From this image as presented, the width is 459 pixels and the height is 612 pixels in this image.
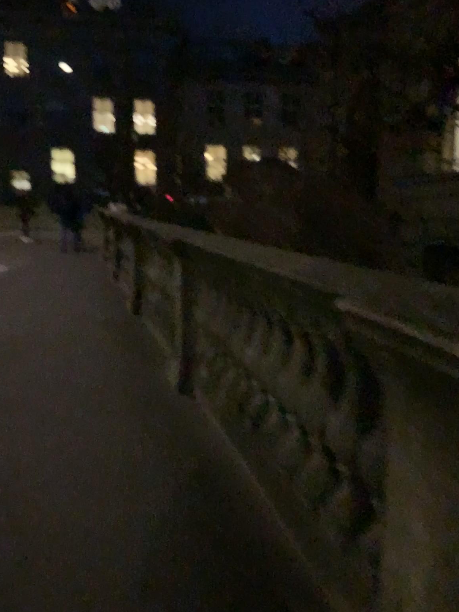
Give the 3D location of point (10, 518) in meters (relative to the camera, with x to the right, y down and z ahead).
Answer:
(-0.93, 0.90, 2.65)

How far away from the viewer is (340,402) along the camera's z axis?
2259 millimetres

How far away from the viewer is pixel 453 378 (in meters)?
1.16

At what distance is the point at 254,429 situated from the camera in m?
3.15

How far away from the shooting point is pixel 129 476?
10.1ft

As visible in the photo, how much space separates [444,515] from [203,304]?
2928mm

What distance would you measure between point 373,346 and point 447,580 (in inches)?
24.4

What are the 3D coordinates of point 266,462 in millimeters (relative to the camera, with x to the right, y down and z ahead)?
(168, 715, 2913)

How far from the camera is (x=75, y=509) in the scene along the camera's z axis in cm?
273

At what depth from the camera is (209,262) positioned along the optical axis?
3.80 meters

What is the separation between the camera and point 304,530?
237 centimetres

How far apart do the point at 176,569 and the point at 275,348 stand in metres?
1.07

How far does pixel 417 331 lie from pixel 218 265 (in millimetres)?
2427

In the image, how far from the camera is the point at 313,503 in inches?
93.6

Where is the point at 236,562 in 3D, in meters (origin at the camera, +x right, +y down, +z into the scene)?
(0.03, 0.95, 2.33)

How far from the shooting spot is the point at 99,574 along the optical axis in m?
2.25

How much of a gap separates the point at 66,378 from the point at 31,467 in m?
1.64
